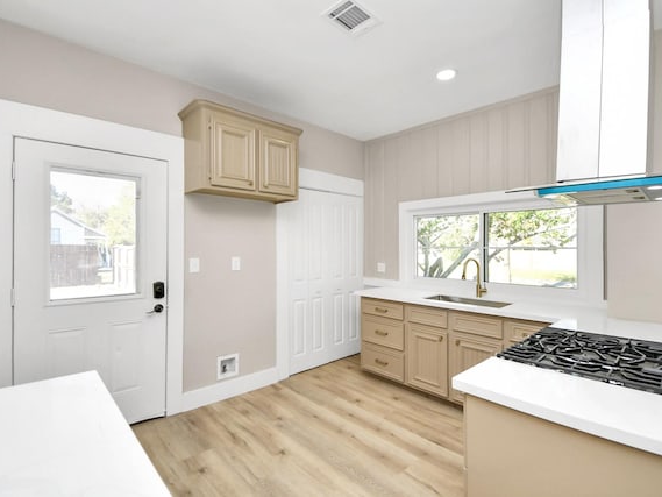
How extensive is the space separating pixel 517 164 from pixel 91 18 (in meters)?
3.23

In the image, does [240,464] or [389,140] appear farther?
[389,140]

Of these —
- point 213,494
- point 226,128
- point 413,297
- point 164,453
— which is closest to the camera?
point 213,494

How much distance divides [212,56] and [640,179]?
2.57m

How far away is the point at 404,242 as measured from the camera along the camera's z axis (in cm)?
382

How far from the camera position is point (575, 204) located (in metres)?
1.88

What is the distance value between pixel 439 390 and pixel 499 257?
1345 mm

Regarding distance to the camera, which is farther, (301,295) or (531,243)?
(301,295)

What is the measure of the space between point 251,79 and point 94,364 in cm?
237

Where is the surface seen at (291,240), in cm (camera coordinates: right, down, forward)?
(-40, -8, 351)

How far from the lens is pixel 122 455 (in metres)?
0.92

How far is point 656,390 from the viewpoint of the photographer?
40.6 inches

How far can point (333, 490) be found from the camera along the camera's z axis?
1.85 meters

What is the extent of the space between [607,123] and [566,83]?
287 mm

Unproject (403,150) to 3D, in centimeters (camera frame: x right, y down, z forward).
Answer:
(83, -111, 384)

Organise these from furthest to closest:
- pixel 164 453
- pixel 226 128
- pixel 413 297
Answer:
1. pixel 413 297
2. pixel 226 128
3. pixel 164 453

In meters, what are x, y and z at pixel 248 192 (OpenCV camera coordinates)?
(-0.66, -0.45, 2.78)

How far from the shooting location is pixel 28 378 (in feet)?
7.10

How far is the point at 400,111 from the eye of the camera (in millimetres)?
3295

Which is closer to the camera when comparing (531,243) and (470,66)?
(470,66)

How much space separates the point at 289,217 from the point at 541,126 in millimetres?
2408

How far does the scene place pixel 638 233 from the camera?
6.58 ft

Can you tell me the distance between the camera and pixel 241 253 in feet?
10.2
